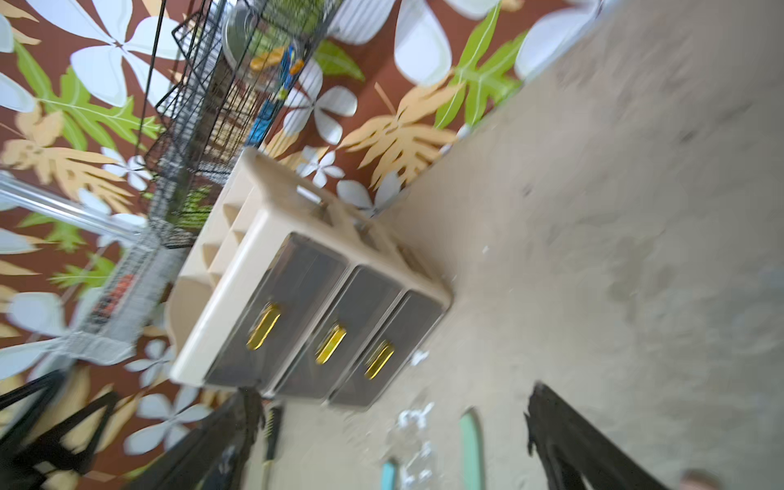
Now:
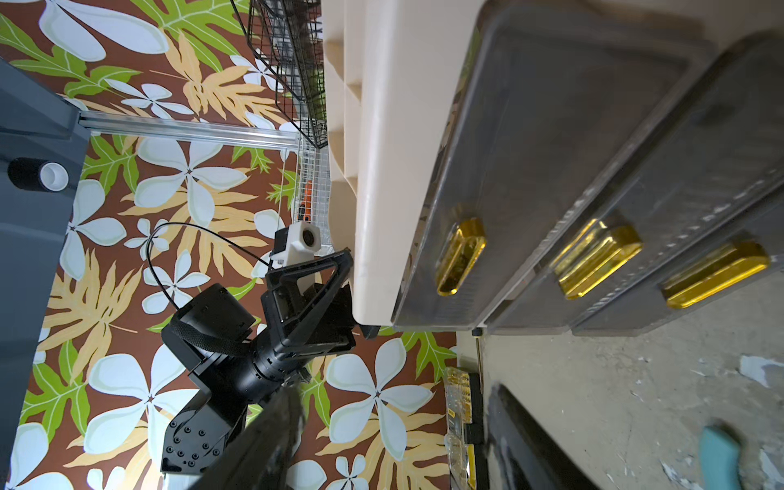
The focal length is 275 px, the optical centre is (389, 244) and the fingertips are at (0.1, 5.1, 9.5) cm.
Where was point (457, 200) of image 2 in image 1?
[270, 293]
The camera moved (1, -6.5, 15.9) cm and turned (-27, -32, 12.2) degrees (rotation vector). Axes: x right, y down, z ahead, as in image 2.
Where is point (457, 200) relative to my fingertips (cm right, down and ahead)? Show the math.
In image 1: (270, 293)
Lens distortion: small, but non-square pixels can throw off triangulation
Depth by eye ≈ 10.9 cm
Right of the camera = (x − centre x) × depth / focal length = (457 − 389) × 10.9 / 275 = 2.7 cm
Down from the camera = (y − centre y) × depth / focal length = (200 − 244) × 10.9 / 275 = -1.7 cm
From the fingertips = (right, down, depth) − fingertips = (2.7, -1.7, 10.9) − (0.1, 5.1, 9.5) = (2.6, -6.8, 1.4) cm
Between the fingers? no
